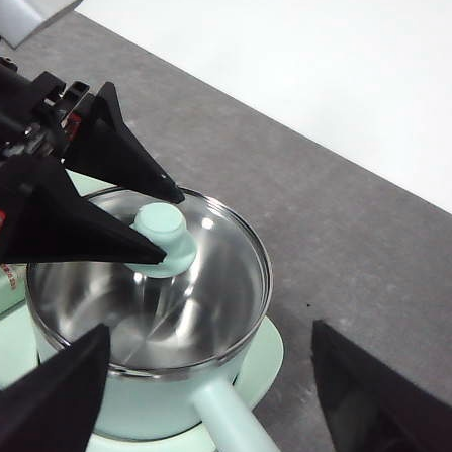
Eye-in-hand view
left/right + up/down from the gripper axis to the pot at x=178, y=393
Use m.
left: 0.019 and down: 0.113
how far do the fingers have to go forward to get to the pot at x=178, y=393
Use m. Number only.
0.107
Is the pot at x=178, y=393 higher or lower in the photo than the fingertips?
lower
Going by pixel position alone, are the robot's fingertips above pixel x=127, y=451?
yes
